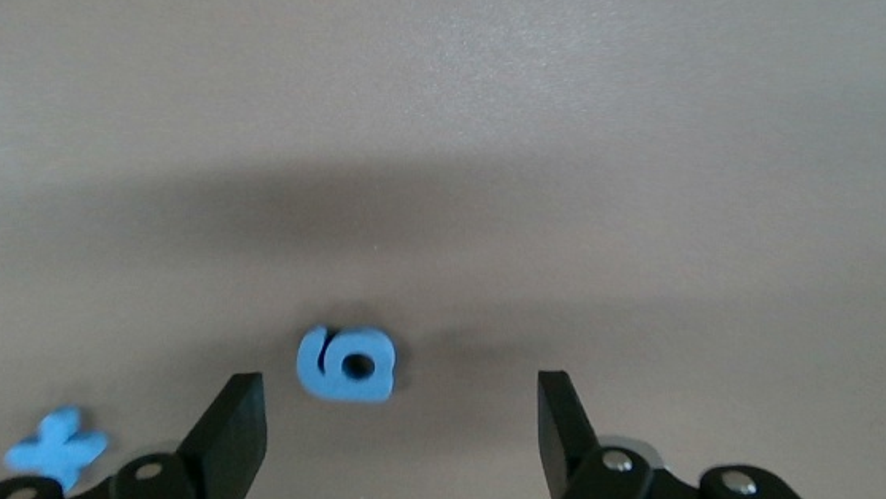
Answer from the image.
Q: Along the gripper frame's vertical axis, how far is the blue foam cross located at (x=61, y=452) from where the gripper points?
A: down by 4.2 cm
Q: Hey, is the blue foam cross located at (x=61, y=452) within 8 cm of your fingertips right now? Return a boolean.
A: false
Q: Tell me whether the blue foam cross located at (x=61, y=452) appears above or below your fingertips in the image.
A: below
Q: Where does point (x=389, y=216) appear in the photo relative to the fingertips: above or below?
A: above
